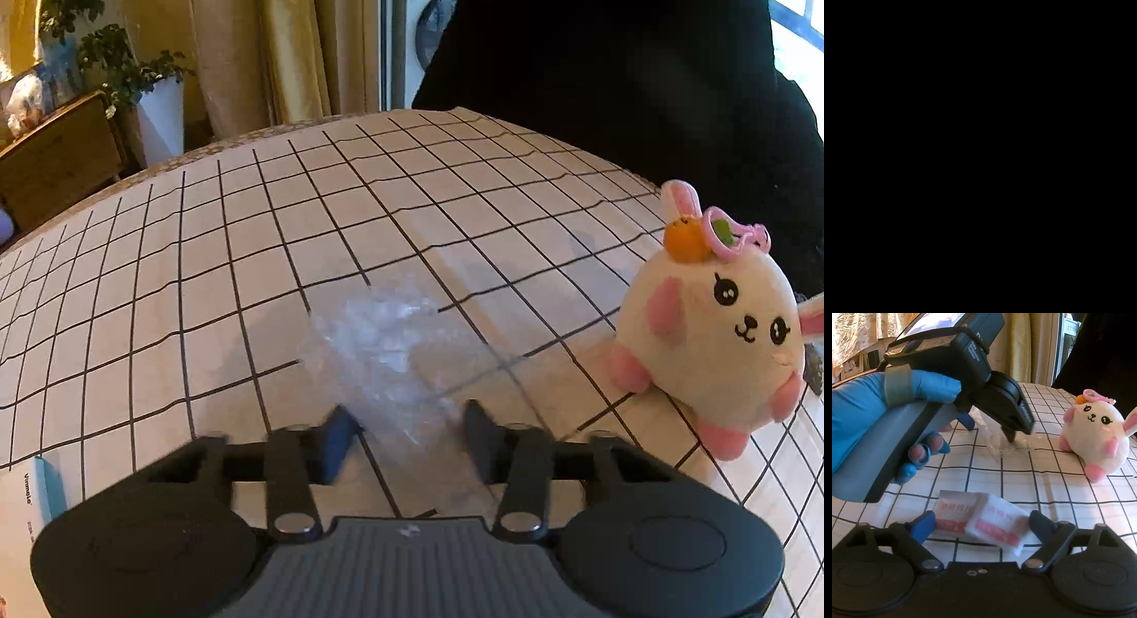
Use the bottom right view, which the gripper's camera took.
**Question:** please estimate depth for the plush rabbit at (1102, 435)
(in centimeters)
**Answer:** 16.7 centimeters.

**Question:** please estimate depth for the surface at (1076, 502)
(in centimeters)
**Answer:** 17.2 centimeters.

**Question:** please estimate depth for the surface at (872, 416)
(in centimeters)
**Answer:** 8.1 centimeters.

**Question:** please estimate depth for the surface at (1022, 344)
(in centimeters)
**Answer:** 122.1 centimeters.

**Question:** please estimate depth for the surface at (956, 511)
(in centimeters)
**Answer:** 13.2 centimeters.

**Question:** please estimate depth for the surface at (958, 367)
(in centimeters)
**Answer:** 10.0 centimeters.

